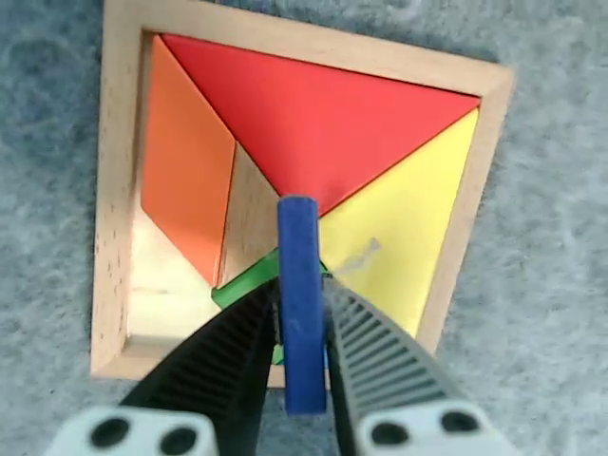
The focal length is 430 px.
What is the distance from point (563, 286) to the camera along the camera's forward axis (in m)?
0.172

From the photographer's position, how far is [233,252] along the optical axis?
0.136 metres

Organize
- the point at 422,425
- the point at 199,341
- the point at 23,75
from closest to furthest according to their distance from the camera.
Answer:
the point at 422,425 → the point at 199,341 → the point at 23,75

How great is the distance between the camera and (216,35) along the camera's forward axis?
0.118 m

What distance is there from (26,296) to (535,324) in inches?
7.37

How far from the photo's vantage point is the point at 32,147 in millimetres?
126

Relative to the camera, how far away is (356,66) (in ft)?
0.413

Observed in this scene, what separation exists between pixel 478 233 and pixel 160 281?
11.4 cm

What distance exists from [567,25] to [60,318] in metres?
0.194

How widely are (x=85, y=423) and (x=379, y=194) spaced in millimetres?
99

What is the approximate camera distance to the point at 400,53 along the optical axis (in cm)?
12.7

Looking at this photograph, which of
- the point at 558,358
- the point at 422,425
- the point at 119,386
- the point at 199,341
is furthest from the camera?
the point at 558,358

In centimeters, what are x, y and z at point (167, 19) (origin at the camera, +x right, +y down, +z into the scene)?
(-3.7, -5.6, 11.5)

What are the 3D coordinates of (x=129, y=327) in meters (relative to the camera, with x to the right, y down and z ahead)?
(-0.058, 0.033, 0.144)

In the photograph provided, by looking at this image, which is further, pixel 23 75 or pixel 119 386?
pixel 119 386

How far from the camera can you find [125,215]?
0.131 metres

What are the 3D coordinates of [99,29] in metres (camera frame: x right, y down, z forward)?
(-0.057, -0.056, 0.120)

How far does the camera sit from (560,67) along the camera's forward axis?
146mm

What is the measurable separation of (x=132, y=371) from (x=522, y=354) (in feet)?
0.496

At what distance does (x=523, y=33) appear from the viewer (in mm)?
141

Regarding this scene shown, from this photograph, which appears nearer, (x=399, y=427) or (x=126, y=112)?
(x=399, y=427)
